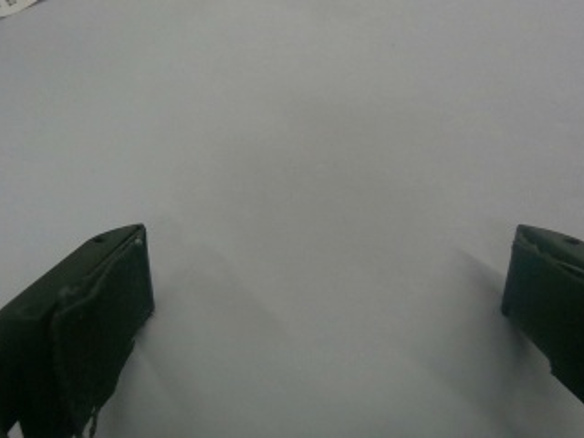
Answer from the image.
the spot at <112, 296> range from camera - 7.1 cm.
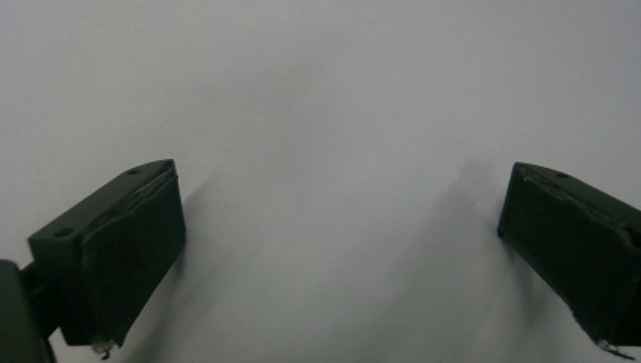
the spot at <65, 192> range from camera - 10.0 cm.
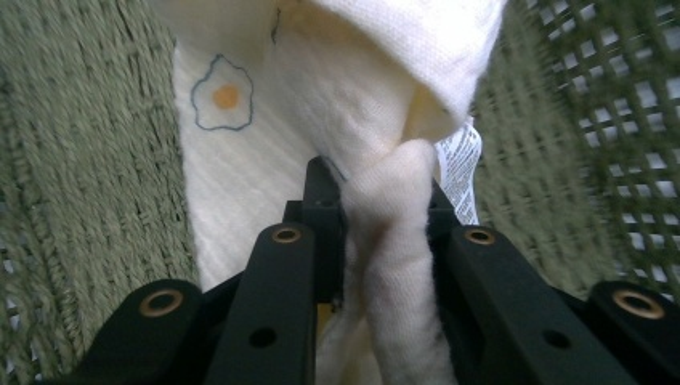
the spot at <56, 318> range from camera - 14.5 cm.
